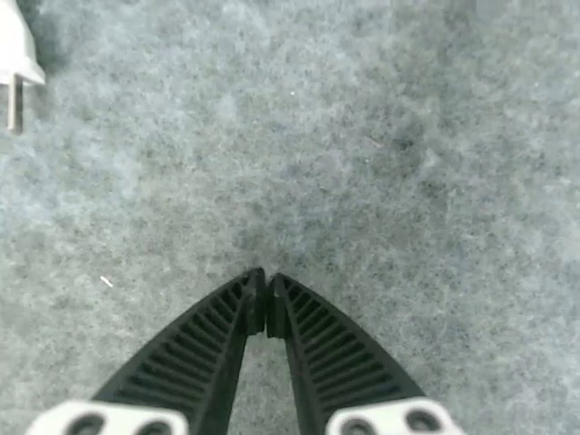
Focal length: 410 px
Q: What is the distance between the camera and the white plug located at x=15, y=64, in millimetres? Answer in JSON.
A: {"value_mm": 114}
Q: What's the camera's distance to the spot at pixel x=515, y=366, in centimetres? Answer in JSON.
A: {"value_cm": 13.2}
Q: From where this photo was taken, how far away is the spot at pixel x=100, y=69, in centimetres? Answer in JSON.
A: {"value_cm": 12.2}
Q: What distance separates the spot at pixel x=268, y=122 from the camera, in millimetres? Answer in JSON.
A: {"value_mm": 124}
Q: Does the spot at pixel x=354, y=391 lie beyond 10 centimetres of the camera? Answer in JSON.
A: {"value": false}
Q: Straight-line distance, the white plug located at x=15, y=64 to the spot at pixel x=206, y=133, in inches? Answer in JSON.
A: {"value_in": 2.2}
